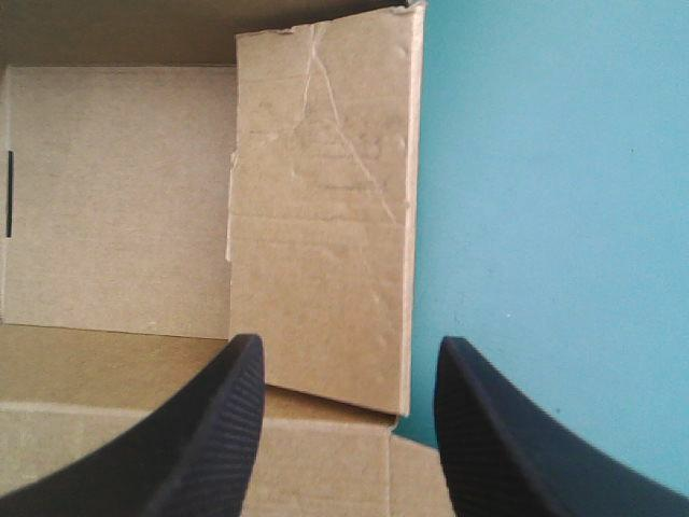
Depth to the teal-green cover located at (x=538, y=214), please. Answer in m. 0.343
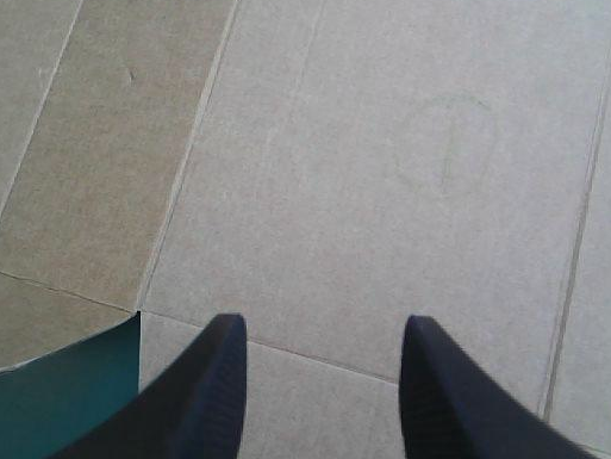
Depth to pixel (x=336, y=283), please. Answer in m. 0.274
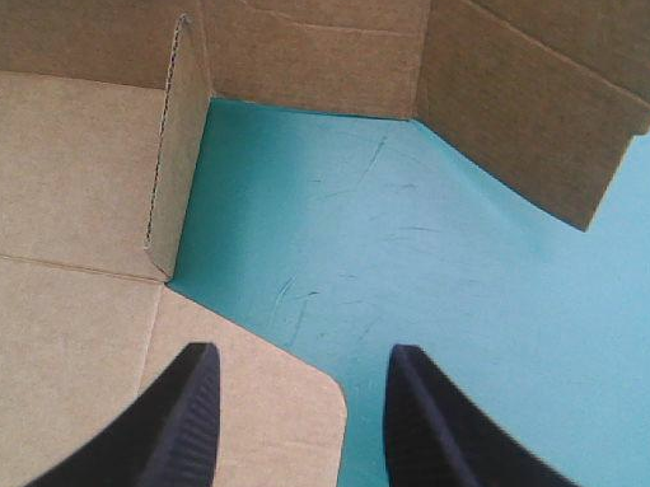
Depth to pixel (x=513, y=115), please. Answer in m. 0.269
